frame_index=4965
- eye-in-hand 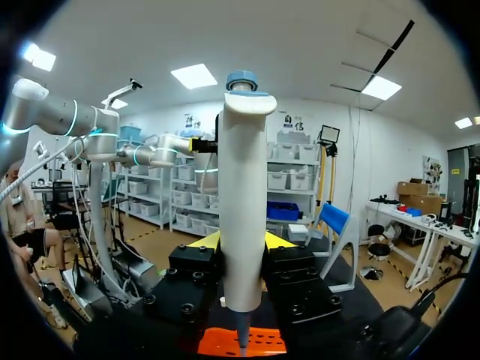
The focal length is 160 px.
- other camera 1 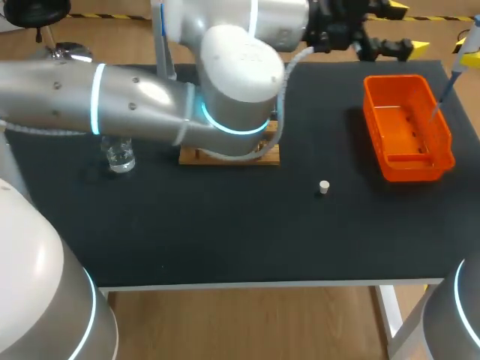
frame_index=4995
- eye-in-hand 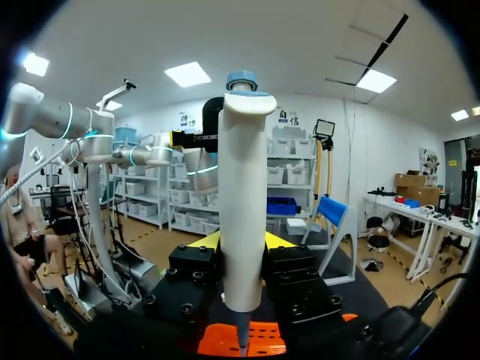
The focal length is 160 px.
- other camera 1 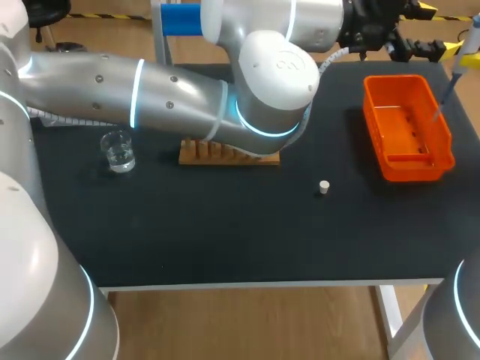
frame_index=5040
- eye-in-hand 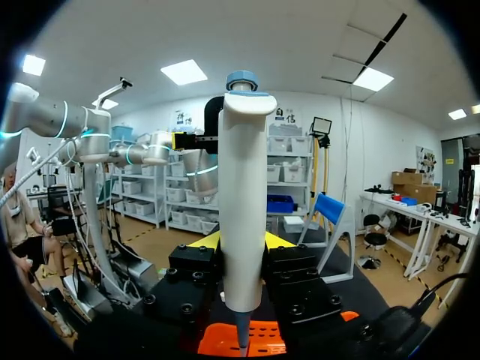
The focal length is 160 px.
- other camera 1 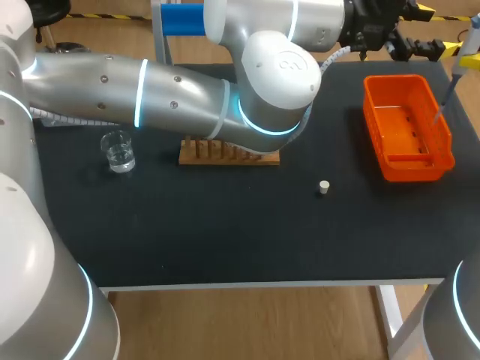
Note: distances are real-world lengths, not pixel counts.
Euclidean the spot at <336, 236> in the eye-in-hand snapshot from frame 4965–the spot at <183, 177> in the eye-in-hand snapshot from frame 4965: 2.74 metres
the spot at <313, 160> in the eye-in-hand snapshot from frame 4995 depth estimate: 2.35 metres
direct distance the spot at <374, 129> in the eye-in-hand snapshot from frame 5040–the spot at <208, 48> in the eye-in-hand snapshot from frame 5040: 3.33 metres
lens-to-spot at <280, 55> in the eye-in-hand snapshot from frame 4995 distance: 1.60 metres
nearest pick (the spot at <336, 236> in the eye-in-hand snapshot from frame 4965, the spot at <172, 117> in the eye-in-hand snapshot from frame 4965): The spot at <336, 236> in the eye-in-hand snapshot from frame 4965
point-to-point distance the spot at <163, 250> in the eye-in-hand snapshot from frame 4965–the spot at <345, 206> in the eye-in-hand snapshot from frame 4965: 3.05 metres
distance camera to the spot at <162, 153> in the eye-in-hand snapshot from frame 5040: 0.74 metres
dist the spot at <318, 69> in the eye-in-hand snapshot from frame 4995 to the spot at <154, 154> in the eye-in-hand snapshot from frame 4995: 2.34 metres
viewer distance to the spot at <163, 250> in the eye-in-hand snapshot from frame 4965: 1.80 metres
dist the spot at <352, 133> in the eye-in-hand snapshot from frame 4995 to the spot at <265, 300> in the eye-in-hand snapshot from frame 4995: 3.11 metres
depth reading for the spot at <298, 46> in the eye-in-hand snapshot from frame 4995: 1.34 metres
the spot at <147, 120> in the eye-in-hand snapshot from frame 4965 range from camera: 3.38 metres
